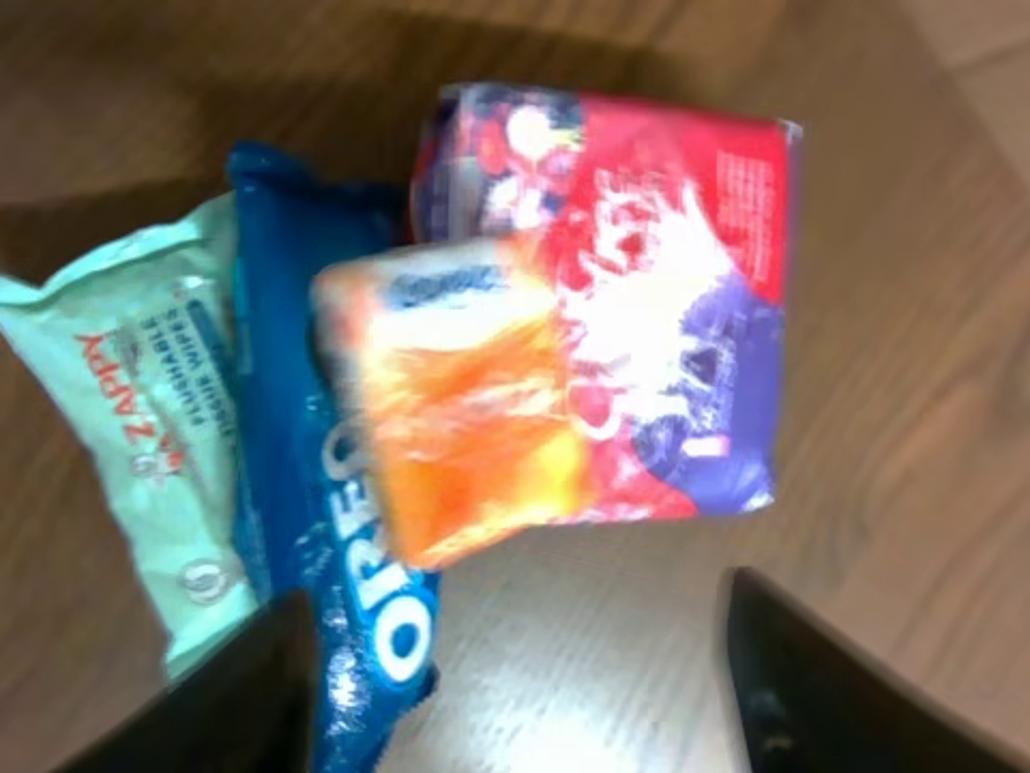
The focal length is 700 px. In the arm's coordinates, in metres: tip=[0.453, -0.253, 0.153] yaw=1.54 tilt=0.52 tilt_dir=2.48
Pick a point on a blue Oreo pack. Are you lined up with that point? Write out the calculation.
Blue Oreo pack: pixel (307, 527)
Spot straight below the gripper: (397, 518)
Gap right in the image ≈ -0.020 m
Gap up in the image ≈ -0.006 m
Image right, in the arm's axes = (cos(yaw), sin(yaw)) = (cos(1.54), sin(1.54)) = (0.031, 1.000)
Image up, in the arm's axes = (-sin(yaw), cos(yaw)) = (-1.000, 0.031)
Move = gap right × image right + gap up × image up = -0.020 × (0.031, 1.000) + (-0.006) × (-1.000, 0.031) = (0.005, -0.020) m
New position = tip + move = (0.453, -0.253) + (0.005, -0.020) = (0.458, -0.273) m
Length of the move = √(0.005² + (-0.020)²) = 0.021 m
Lined up (within 0.02 m)? 0.021 ≥ 0.02, so no
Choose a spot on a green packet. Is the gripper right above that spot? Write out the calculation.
Green packet: pixel (121, 340)
Spot straight below the gripper: (397, 518)
Gap right in the image ≈ -0.069 m
Gap up in the image ≈ 0.045 m
Image right, in the arm's axes = (cos(yaw), sin(yaw)) = (cos(1.54), sin(1.54)) = (0.031, 1.000)
Image up, in the arm's axes = (-sin(yaw), cos(yaw)) = (-1.000, 0.031)
Move = gap right × image right + gap up × image up = -0.069 × (0.031, 1.000) + 0.045 × (-1.000, 0.031) = (-0.047, -0.068) m
New position = tip + move = (0.453, -0.253) + (-0.047, -0.068) = (0.406, -0.321) m
Length of the move = √((-0.047)² + (-0.068)²) = 0.083 m
Lined up (within 0.02 m)? 0.083 ≥ 0.02, so no
